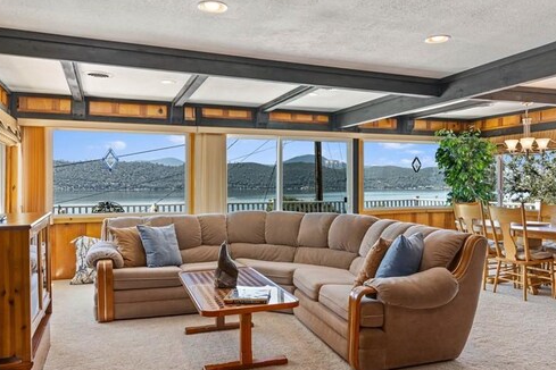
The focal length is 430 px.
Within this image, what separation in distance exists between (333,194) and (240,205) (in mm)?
1670

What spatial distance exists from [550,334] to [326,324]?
6.38 ft

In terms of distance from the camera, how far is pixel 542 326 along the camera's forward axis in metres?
3.83

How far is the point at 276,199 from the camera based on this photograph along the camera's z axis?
701 centimetres

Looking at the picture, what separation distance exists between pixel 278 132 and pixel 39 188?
3.48 metres

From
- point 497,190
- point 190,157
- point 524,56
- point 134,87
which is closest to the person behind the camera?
point 524,56

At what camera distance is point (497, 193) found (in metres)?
7.73

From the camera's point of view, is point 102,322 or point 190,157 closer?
point 102,322

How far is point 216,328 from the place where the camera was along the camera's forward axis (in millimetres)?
3680

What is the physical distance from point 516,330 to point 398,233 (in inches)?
51.3

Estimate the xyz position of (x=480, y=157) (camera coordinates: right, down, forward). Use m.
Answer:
(3.38, -0.46, 7.25)

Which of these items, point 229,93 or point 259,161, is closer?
point 229,93

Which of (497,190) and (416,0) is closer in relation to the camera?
(416,0)

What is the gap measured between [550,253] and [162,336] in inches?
171

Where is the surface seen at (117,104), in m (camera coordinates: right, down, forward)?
(-2.25, -1.13, 6.05)

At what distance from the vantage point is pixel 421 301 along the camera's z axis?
113 inches

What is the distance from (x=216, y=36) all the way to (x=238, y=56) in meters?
0.50

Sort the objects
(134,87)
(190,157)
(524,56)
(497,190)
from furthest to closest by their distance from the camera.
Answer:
1. (497,190)
2. (190,157)
3. (134,87)
4. (524,56)

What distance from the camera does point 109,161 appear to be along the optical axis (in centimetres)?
624

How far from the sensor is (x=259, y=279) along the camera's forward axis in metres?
3.63

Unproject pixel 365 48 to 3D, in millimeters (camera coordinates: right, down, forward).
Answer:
(735, -1151, 3654)

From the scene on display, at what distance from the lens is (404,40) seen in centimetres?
345

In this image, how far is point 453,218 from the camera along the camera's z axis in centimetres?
816
